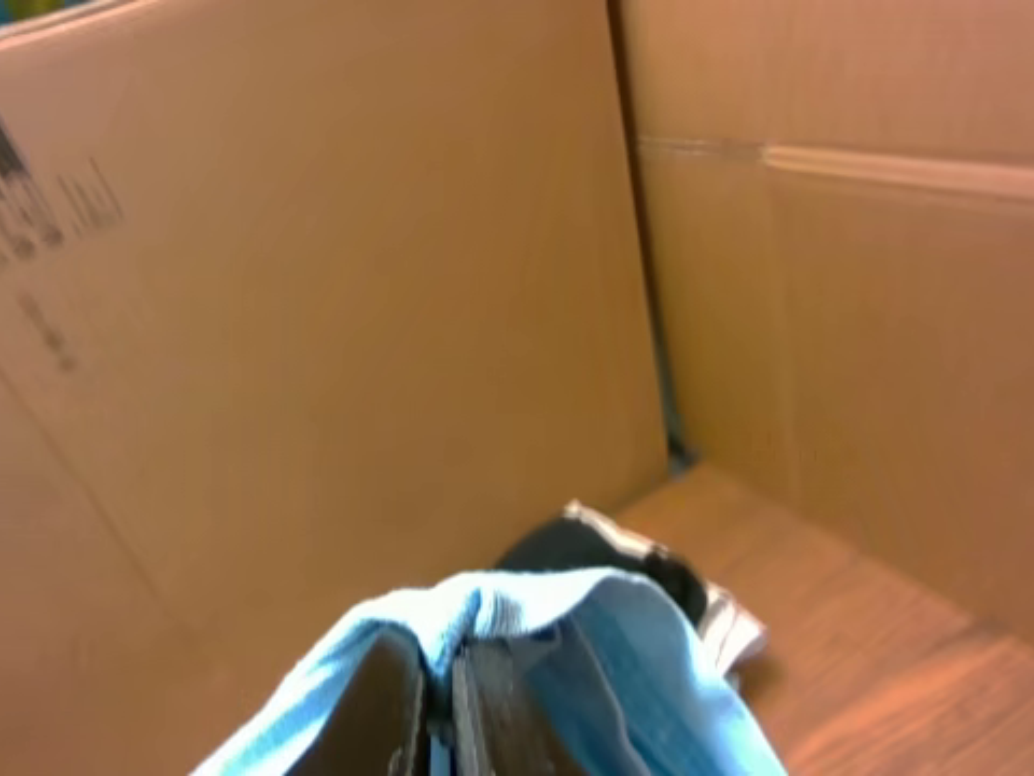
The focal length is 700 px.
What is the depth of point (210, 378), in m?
0.67
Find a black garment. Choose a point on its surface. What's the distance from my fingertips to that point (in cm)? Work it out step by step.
Where the fingertips would meet: pixel (435, 641), depth ≈ 9.5 cm
Black garment: pixel (565, 546), depth ≈ 74.4 cm
Forward = object depth − fingertip depth = 74.4 − 9.5 = 64.9 cm
Right of the fingertips ≈ 13.7 cm
Down from the fingertips ≈ 13.7 cm
Straight-line distance = √(forward² + right² + down²) = √(64.9² + 13.7² + 13.7²) = 67.7 cm
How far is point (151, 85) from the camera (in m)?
0.56
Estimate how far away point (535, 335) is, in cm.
80.7
